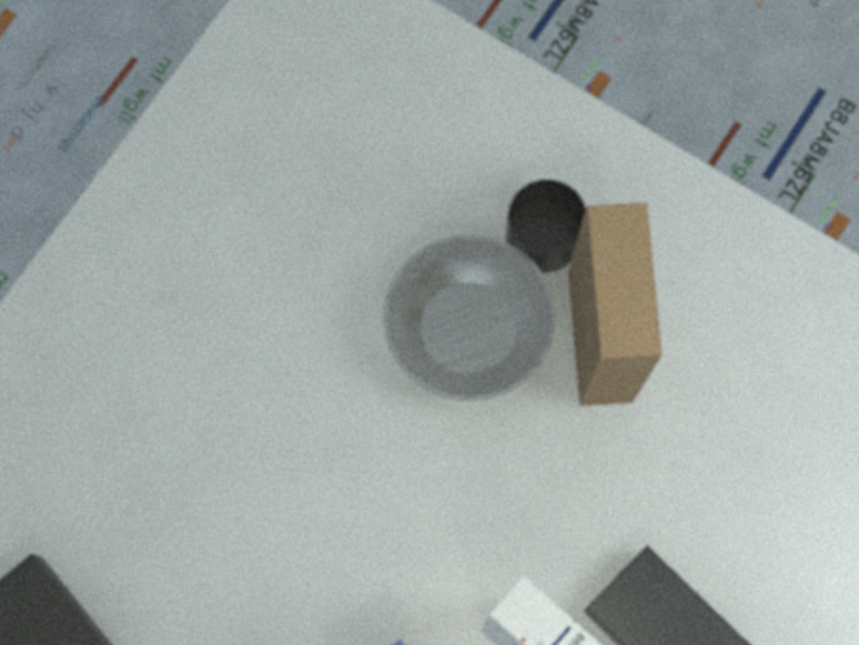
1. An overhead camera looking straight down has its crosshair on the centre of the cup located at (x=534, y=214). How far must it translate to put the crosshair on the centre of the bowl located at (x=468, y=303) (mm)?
89
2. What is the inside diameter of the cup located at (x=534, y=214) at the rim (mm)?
54
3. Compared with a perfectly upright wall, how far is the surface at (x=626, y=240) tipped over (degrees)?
90
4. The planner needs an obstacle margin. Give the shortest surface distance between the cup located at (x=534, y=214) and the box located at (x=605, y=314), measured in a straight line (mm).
4
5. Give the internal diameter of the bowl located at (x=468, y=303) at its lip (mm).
115
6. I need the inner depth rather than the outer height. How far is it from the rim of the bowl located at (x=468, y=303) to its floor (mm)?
29
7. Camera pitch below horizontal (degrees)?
74
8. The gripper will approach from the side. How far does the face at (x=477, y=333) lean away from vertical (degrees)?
90
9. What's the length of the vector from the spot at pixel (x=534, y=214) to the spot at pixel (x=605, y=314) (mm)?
183
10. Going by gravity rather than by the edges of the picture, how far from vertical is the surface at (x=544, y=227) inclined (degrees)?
90
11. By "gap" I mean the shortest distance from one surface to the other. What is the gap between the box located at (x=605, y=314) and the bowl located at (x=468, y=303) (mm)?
15
